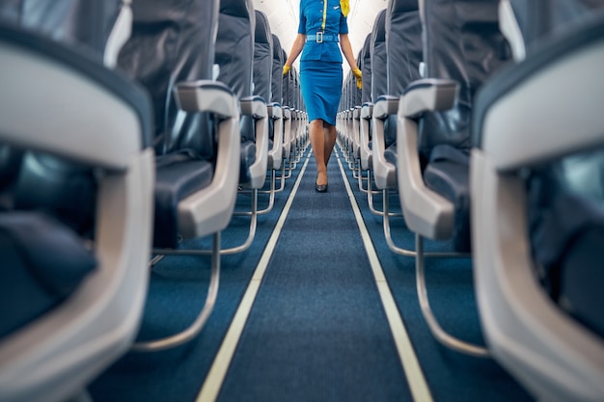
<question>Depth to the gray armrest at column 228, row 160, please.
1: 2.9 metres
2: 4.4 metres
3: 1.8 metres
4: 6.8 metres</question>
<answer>3</answer>
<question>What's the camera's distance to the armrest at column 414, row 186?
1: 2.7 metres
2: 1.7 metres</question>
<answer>2</answer>
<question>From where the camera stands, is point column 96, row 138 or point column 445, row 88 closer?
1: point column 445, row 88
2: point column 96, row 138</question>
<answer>2</answer>
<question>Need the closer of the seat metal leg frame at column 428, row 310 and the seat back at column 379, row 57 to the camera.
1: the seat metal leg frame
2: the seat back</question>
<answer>1</answer>
